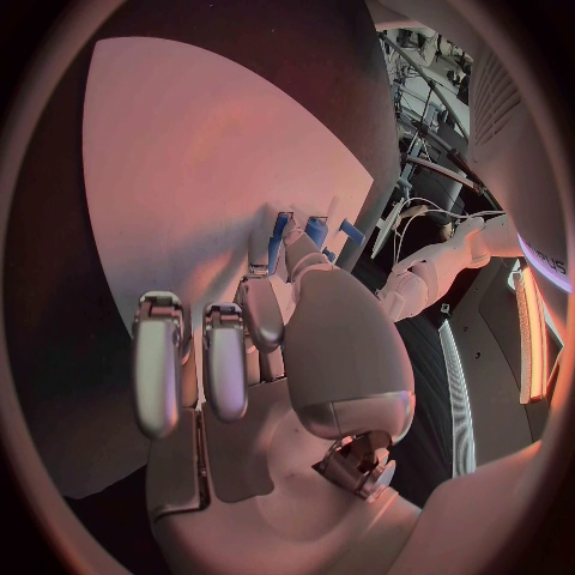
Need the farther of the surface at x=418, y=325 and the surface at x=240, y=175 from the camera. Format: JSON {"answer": "surface at x=418, y=325"}
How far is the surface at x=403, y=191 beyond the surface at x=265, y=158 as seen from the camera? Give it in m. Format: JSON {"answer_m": 0.993}
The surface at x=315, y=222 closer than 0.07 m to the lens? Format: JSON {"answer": false}
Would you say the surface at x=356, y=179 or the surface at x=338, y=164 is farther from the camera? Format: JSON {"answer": "surface at x=356, y=179"}
